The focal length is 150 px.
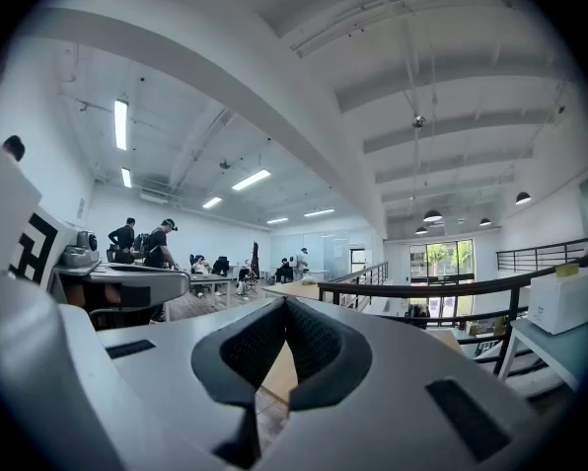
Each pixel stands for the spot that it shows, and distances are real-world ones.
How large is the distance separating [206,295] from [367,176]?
18.734 feet

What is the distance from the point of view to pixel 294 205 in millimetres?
6814

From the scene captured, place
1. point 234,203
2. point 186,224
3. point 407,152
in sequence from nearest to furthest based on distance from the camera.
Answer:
1. point 407,152
2. point 186,224
3. point 234,203

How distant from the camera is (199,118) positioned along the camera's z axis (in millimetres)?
2009

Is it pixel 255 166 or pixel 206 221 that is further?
pixel 206 221

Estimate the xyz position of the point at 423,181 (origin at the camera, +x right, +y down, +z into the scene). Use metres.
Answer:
(4.219, -1.686, 3.756)

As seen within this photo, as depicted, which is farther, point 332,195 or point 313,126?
point 332,195

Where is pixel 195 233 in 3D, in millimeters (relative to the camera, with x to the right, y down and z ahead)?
(-4013, -42, 5390)

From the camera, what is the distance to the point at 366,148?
305.0cm

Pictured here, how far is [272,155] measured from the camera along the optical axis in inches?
138.00

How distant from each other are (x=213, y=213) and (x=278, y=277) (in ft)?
12.853

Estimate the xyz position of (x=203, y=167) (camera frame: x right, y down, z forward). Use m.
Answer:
(-2.728, -2.040, 3.781)

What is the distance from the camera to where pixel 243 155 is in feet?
11.306

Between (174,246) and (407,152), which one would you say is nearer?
(407,152)

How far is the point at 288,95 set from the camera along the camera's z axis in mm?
949

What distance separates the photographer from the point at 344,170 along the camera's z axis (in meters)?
1.879

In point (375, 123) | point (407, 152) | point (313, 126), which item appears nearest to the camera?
point (313, 126)

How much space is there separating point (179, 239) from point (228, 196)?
2681 millimetres

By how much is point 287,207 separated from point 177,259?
5176 millimetres

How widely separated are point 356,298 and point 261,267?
18.071 ft

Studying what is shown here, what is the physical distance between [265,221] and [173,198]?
4098 mm

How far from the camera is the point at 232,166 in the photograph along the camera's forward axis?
3.883 m

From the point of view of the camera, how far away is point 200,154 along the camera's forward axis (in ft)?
9.750
